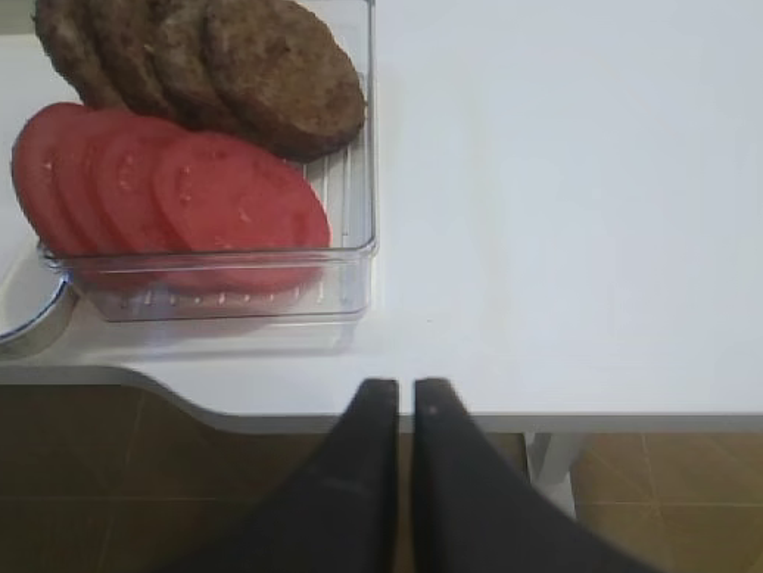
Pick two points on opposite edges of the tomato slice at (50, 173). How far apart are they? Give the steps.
Actual size ≈ 6.3 cm
Edges: (50, 105), (51, 251)
Apparent size = √((51 - 50)² + (251 - 105)²) = 146 px
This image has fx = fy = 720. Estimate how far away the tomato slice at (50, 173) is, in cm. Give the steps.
Depth = focal length × actual size / apparent size = 720 × 6.3 / 146 = 31.1 cm
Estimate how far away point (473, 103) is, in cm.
41.1
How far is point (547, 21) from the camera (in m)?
0.456
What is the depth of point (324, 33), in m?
0.391
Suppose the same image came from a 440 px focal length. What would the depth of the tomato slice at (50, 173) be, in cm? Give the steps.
Depth = focal length × actual size / apparent size = 440 × 6.3 / 146 = 19.0 cm
